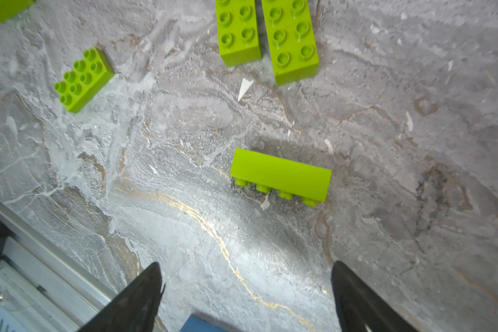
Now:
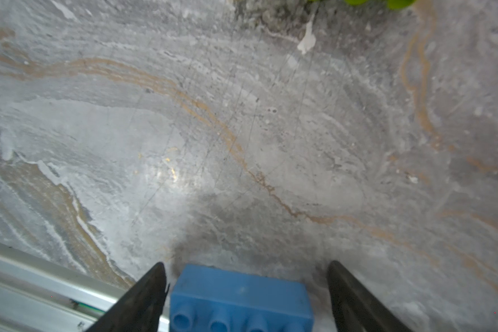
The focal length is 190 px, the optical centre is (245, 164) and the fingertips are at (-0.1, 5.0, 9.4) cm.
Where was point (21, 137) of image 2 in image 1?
[120, 223]
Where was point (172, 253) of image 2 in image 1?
[183, 306]
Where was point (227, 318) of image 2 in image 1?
out of view
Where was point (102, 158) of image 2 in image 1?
[156, 242]
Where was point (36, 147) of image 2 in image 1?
[126, 230]
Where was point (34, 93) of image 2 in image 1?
[131, 203]
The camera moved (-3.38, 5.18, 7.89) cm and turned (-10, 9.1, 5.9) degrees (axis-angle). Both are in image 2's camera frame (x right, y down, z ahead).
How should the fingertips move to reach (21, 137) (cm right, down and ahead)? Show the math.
Match in image 1: (120, 223)
Lens distortion: small, but non-square pixels can throw off triangulation
Depth ≈ 9.9 cm
Right of the camera = (x − centre x) × depth / focal length = (21 − 245) × 9.9 / 190 = -11.7 cm
Down from the camera = (y − centre y) × depth / focal length = (137 − 164) × 9.9 / 190 = -1.4 cm
From the fingertips = (right, down, depth) − fingertips = (-11.7, -1.4, 9.9) − (-0.1, 5.0, 9.4) = (-11.6, -6.4, 0.5) cm
Between the fingers? no
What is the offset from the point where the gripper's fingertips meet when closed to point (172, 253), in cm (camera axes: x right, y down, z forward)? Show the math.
Match in image 1: (183, 306)
Lens distortion: small, but non-square pixels can throw off triangulation
Depth ≈ 10.2 cm
Right of the camera ≈ -3.9 cm
Down from the camera ≈ 4.5 cm
From the fingertips = (right, down, depth) − fingertips = (-3.9, 4.5, 10.2) − (-0.1, 5.0, 9.4) = (-3.8, -0.5, 0.8) cm
Between the fingers? maybe
